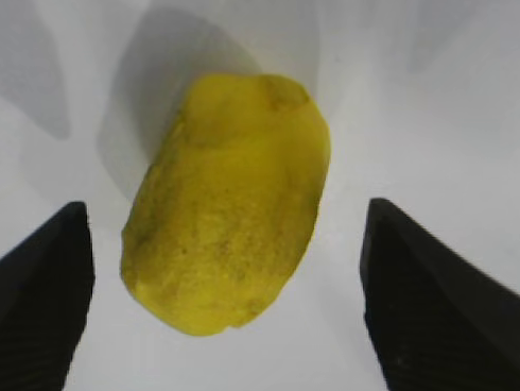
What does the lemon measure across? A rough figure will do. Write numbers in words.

two inches

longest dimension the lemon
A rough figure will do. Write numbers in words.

three inches

